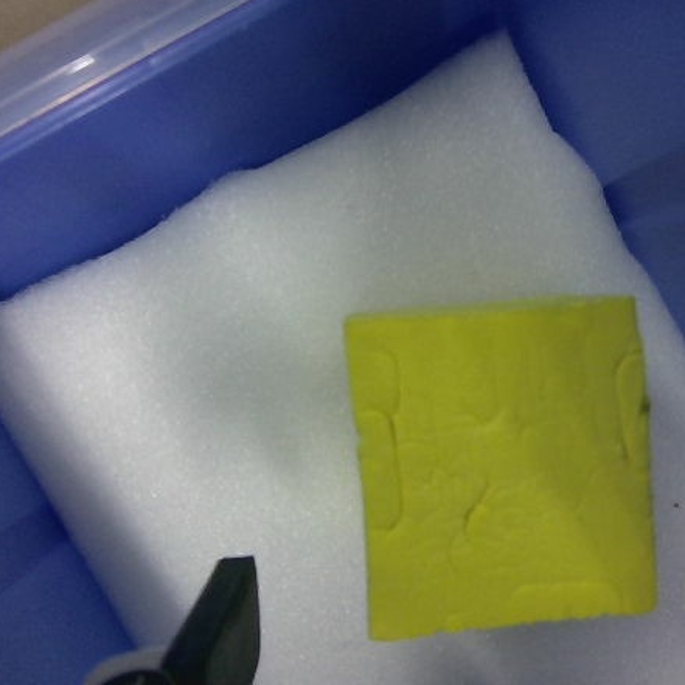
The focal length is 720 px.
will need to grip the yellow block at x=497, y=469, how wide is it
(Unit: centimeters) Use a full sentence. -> Edge to edge, the yellow block at x=497, y=469 spans 5.6 centimeters.
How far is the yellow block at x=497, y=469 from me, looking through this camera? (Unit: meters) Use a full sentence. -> The z-distance from the camera to the yellow block at x=497, y=469 is 0.139 meters.
